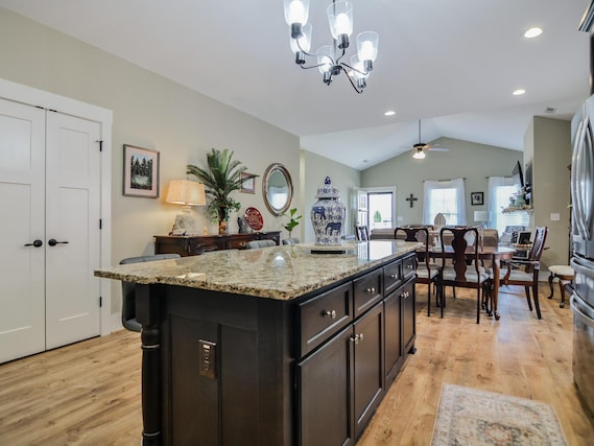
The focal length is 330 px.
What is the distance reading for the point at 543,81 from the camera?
3988 millimetres

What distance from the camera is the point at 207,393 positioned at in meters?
1.18

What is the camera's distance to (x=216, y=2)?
2.54 m

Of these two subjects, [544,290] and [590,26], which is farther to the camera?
[544,290]

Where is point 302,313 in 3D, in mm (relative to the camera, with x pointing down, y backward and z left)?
(296, -1076, -16)

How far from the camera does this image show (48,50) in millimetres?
2671

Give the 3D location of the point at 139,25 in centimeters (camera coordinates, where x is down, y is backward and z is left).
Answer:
(-167, -273, 133)

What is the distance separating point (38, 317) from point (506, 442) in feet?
10.8

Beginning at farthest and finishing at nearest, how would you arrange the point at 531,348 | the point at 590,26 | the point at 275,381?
the point at 531,348
the point at 590,26
the point at 275,381

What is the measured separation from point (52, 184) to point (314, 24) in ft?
8.67

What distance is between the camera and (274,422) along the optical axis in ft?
3.34

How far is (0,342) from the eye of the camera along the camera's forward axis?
239cm

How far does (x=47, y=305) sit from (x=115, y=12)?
2442 mm

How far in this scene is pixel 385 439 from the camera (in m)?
1.64

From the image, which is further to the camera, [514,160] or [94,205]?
[514,160]

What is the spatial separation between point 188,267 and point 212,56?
8.76ft

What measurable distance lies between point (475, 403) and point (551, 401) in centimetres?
46

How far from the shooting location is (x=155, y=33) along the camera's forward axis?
286 cm

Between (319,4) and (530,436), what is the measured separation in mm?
3140

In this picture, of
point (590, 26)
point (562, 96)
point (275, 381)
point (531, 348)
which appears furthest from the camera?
point (562, 96)

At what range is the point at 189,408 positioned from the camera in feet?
4.01

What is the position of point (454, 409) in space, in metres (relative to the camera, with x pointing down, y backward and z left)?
(1.06, -1.92, -0.89)

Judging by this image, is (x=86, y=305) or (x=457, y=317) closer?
(x=86, y=305)
